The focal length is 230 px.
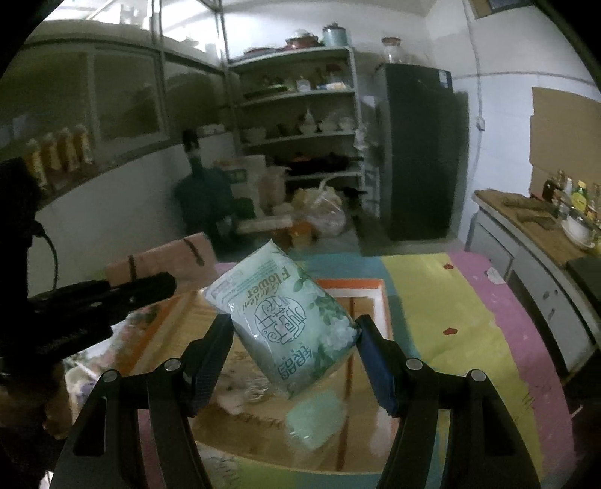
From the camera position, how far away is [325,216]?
1.007 metres

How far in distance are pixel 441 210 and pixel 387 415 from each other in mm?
2016

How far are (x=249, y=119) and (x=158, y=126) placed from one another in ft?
3.530

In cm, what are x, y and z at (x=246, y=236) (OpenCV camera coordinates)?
(-21.7, -9.0, 100.6)

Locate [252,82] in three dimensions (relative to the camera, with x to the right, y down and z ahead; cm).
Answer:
(-39.0, -156.9, 163.0)

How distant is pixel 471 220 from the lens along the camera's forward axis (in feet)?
3.676

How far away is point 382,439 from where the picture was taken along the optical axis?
0.455 ft

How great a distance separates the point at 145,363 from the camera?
0.233m

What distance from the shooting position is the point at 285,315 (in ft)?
0.345

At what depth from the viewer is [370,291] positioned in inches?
11.45

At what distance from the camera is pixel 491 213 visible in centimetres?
66.9

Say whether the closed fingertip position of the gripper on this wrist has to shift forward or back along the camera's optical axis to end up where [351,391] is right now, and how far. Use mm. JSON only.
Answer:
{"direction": "forward", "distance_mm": 65}

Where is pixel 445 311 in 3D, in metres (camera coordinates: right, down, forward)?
(0.197, 0.072, 0.254)

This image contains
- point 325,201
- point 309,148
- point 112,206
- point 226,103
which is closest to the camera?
point 112,206

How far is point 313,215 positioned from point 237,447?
933 mm

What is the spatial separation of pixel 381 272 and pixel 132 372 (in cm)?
38.4

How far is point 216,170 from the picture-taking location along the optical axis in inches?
36.49

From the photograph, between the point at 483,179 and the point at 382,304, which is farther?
the point at 483,179

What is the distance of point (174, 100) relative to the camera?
0.979 m

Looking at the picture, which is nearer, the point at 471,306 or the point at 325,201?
the point at 471,306

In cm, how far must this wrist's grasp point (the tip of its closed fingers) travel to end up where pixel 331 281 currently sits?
17.3

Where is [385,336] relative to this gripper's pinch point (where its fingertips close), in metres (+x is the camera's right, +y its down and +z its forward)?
(0.095, 0.048, 0.096)

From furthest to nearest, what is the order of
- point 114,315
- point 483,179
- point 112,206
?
point 483,179
point 112,206
point 114,315

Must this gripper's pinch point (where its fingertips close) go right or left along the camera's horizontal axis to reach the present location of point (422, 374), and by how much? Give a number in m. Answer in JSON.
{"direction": "right", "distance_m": 0.043}

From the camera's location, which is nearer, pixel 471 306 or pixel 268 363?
pixel 268 363

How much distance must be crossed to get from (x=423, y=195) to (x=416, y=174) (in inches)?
7.53

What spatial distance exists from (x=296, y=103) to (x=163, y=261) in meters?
2.020
